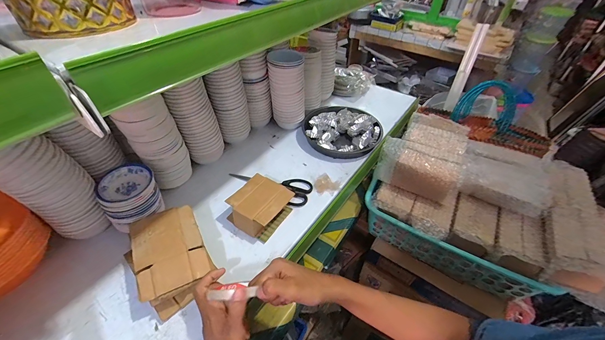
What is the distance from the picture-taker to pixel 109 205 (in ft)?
1.44

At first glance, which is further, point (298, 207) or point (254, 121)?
point (254, 121)

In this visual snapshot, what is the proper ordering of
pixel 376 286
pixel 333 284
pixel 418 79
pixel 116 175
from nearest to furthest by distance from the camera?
pixel 333 284
pixel 116 175
pixel 376 286
pixel 418 79

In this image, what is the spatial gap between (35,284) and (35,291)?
0.039 feet

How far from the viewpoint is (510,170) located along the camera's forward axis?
62.8 cm

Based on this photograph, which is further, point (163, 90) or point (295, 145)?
point (295, 145)

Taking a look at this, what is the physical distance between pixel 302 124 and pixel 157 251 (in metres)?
0.47

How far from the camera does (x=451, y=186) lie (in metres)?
0.58

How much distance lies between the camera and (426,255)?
66.8cm

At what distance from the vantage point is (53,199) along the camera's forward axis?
16.20 inches

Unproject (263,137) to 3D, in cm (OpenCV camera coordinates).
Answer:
(-11.0, -9.2, 73.1)

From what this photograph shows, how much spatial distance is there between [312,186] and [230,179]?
192mm

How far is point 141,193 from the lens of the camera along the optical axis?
45.8 centimetres

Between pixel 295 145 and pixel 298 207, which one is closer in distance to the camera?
pixel 298 207

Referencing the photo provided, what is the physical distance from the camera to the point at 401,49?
87.54 inches

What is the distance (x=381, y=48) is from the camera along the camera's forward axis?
228.1 centimetres

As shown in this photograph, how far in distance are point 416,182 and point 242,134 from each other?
0.46 m

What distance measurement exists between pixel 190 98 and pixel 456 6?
2.26m

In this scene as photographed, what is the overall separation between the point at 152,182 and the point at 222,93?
24.5cm

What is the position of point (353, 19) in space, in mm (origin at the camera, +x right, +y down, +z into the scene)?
(441, -1305, 2266)

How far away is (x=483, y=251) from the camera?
552 mm

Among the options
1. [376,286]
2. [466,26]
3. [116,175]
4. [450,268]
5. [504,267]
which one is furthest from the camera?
[466,26]

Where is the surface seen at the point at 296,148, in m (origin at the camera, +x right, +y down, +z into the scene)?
(-0.015, -0.056, 0.699)
